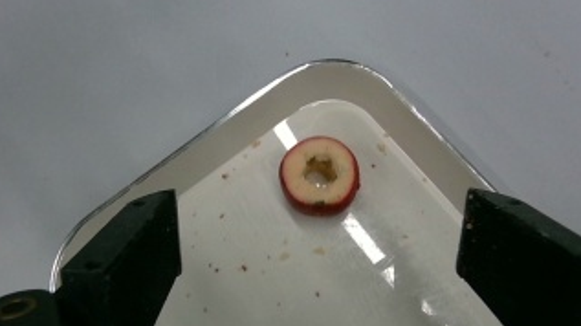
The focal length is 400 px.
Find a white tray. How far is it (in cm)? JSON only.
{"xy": [323, 312], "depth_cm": 14.5}
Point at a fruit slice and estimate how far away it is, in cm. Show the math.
Pixel: (317, 169)
Opposite edges: (279, 175), (358, 175)
Apparent size = 358 - 279 = 79 px
Actual size ≈ 2.8 cm
Distance from the camera = focal length * actual size / apparent size = 400 * 2.8 / 79 = 14.2 cm
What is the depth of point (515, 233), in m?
0.078
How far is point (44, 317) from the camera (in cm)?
6.0
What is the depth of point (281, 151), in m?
0.165
